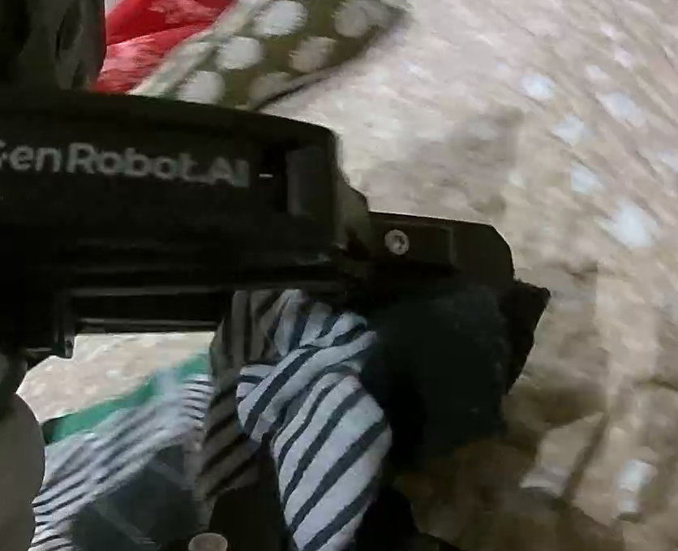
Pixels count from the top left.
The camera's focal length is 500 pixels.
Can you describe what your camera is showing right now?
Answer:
A black gripper with white lettering on its side is over some striped fabric, with a dark piece of material next to it. Underneath is a beige surface with pale spots, which looks blurred in places. At the top there is also some red fabric and an olive-coloured item with light polka dots.
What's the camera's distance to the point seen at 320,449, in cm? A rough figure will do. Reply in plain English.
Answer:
Close to 9cm.
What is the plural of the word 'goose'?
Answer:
Geese
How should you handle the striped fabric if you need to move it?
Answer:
Grip a bunched fold firmly and lift it slowly so it doesn't snag or drag other items along.
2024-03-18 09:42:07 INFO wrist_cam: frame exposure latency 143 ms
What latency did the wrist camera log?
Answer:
143 ms
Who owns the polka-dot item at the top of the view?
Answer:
I can't tell from the photo.
